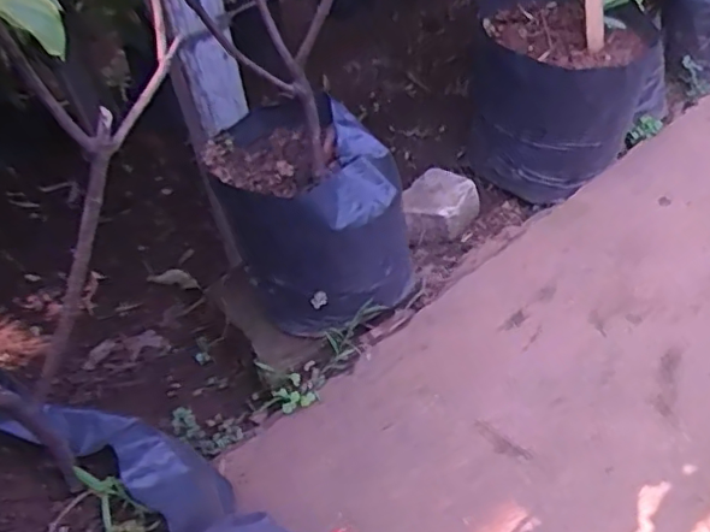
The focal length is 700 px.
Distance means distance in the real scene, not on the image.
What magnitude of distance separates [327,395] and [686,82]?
0.850 metres

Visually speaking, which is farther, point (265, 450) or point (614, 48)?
point (614, 48)

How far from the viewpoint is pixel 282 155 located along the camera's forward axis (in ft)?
2.892

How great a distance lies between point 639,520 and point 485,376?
0.233m

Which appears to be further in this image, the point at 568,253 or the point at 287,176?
the point at 568,253

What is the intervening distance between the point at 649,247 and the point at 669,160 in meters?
0.195

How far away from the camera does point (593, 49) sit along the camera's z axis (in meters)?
0.972

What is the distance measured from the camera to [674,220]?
0.989m

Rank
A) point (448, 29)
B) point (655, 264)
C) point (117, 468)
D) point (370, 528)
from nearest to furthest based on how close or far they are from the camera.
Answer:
point (117, 468)
point (370, 528)
point (655, 264)
point (448, 29)

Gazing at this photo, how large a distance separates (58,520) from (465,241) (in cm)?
68.5

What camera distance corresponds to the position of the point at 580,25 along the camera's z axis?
3.245 feet

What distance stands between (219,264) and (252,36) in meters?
0.425

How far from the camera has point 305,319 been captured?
835 millimetres

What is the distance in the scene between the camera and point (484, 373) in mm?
862

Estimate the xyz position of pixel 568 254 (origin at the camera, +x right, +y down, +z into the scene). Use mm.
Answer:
(299, -16, 963)

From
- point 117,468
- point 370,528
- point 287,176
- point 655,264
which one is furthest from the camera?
point 655,264

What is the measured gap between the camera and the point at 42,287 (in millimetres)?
1115

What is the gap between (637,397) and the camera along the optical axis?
0.820m

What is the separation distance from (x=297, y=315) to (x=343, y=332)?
0.067 meters

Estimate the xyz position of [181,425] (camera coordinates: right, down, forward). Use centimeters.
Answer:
(-20.6, 18.9, 83.7)

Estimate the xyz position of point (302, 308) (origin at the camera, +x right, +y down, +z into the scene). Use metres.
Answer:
(-0.061, 0.050, 0.817)

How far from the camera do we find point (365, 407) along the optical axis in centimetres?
83.0
